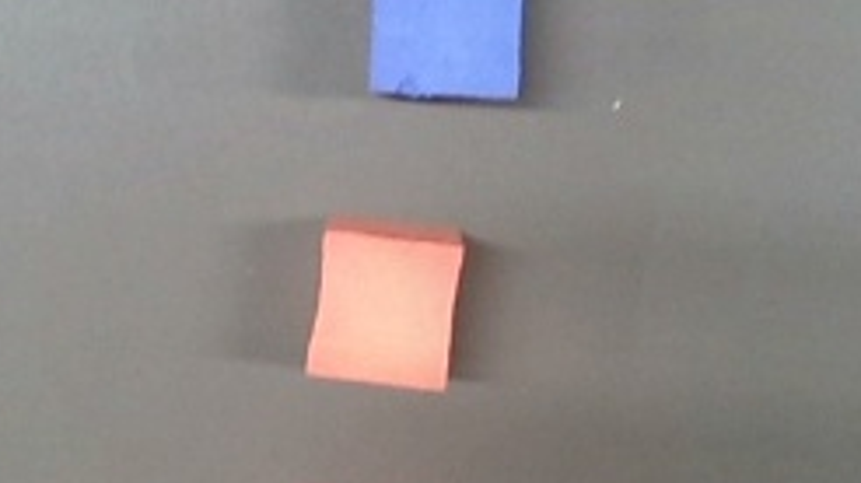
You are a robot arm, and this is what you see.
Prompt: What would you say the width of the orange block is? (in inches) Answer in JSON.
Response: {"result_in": 2.2}

